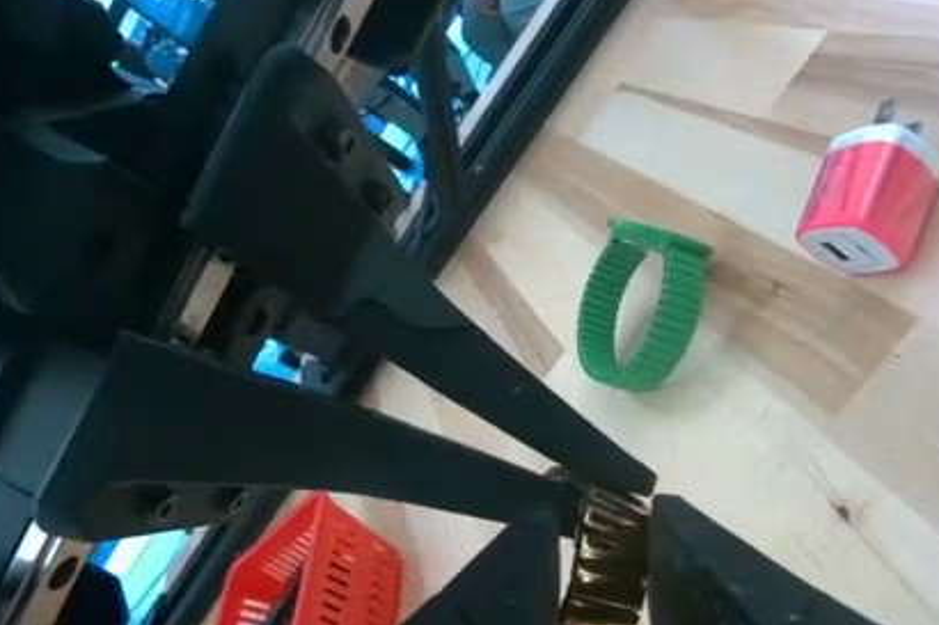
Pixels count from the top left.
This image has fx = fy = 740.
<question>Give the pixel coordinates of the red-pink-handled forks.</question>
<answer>Not in the image.</answer>
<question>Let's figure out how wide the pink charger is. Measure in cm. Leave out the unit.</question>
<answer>3</answer>
